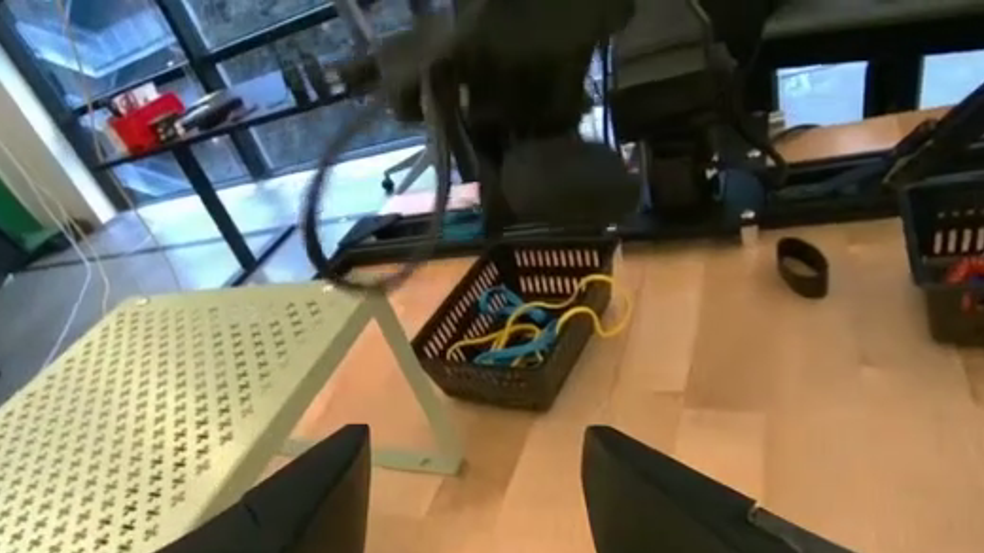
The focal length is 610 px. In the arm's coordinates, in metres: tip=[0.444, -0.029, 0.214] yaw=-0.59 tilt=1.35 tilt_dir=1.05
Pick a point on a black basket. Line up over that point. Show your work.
Black basket: pixel (956, 207)
Going straight down, the gripper lands: below the image
Gap right in the image ≈ 0.294 m
Gap up in the image ≈ 0.289 m
Image right, in the arm's axes = (cos(yaw), sin(yaw)) = (cos(-0.59), sin(-0.59)) = (0.831, -0.556)
Image up, in the arm's axes = (-sin(yaw), cos(yaw)) = (0.556, 0.831)
Move = gap right * image right + gap up * image up = 0.294 * (0.831, -0.556) + 0.289 * (0.556, 0.831) = (0.405, 0.077) m
New position = tip + move = (0.444, -0.029) + (0.405, 0.077) = (0.849, 0.048) m
Length of the move = sqrt(0.405^2 + 0.077^2) = 0.412 m
Lined up to begin with (within 0.02 m)? 0.412 >= 0.02, so no
